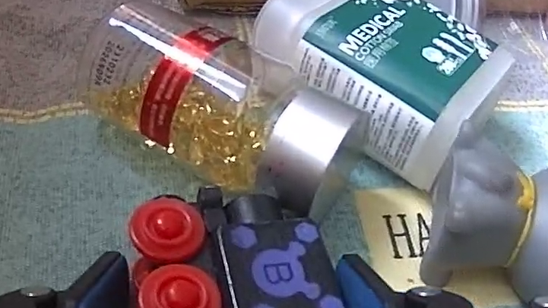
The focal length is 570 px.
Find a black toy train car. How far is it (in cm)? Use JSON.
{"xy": [242, 293], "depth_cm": 12.5}
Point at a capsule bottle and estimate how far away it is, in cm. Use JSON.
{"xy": [196, 100], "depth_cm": 16.6}
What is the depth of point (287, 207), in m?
0.158
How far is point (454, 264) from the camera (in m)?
0.152
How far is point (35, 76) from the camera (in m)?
0.225
